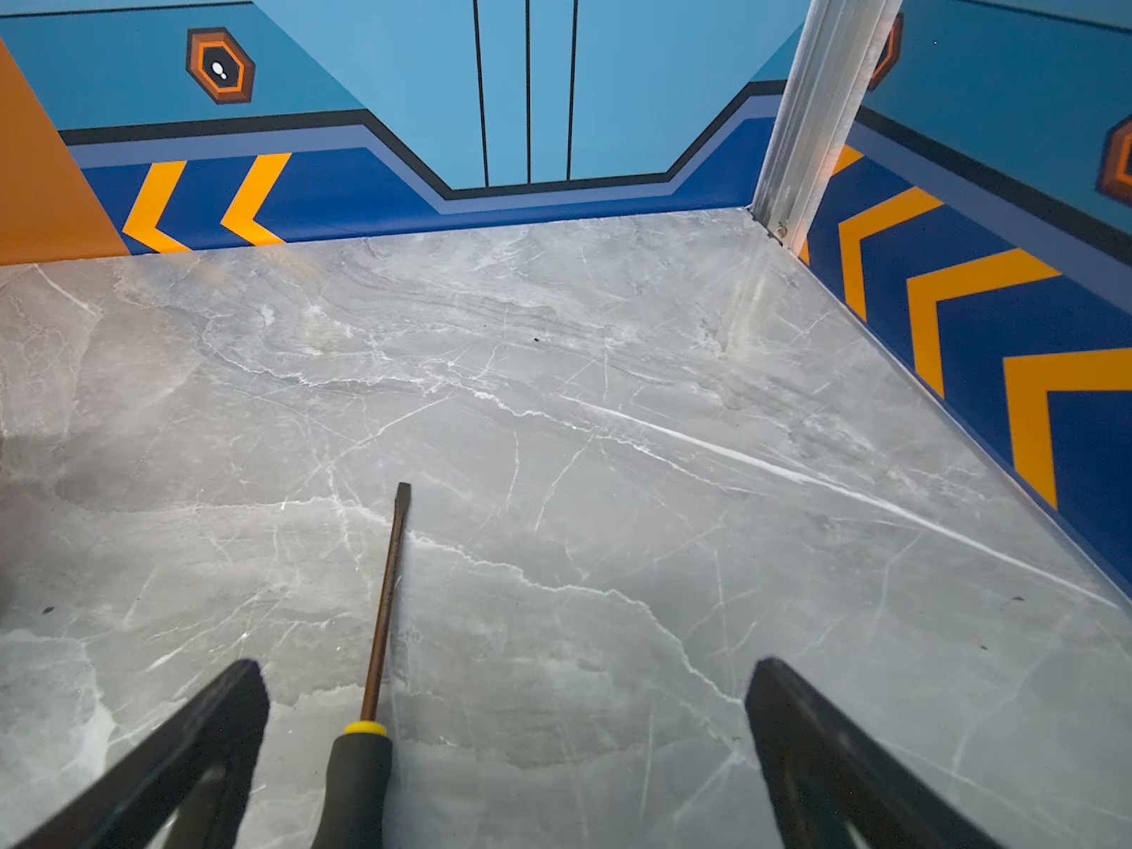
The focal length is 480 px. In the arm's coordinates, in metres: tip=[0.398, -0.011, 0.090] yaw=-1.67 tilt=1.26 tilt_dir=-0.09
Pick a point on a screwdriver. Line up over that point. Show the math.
Screwdriver: pixel (362, 750)
Spot straight below the gripper: (522, 776)
Error right in the image ≈ -0.048 m
Error up in the image ≈ 0.004 m
Image right, in the arm's axes = (cos(yaw), sin(yaw)) = (cos(-1.67), sin(-1.67)) = (-0.099, -0.995)
Image up, in the arm's axes = (-sin(yaw), cos(yaw)) = (0.995, -0.099)
Move = error right × image right + error up × image up = -0.048 × (-0.099, -0.995) + 0.004 × (0.995, -0.099) = (0.009, 0.047) m
Goal = tip + move = (0.398, -0.011) + (0.009, 0.047) = (0.407, 0.036) m
Length of the move = √(0.009² + 0.047²) = 0.048 m
Already lined up (within 0.02 m)? 0.048 ≥ 0.02, so no
